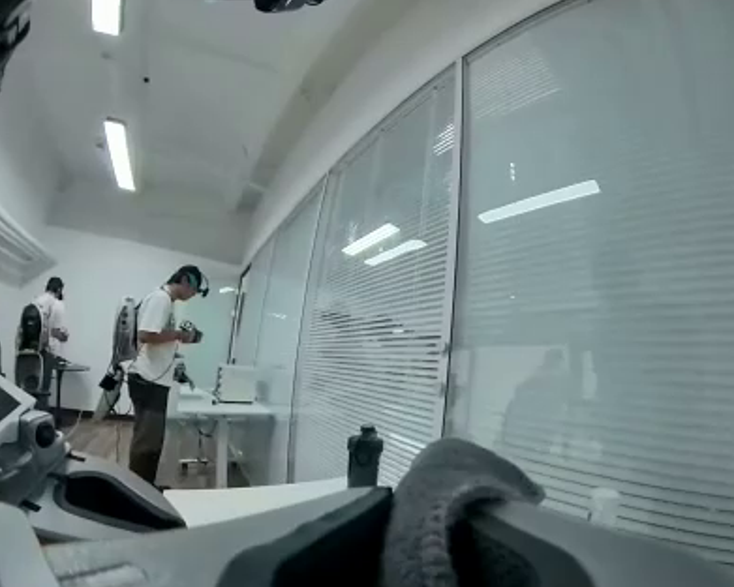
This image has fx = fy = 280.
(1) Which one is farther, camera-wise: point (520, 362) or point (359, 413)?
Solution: Point (359, 413)
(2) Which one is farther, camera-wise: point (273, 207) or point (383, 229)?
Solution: Point (273, 207)
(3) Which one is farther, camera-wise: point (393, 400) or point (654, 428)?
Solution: Point (393, 400)
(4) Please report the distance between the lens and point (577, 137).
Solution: Approx. 57 cm
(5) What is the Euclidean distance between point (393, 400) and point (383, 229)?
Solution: Approx. 70 cm
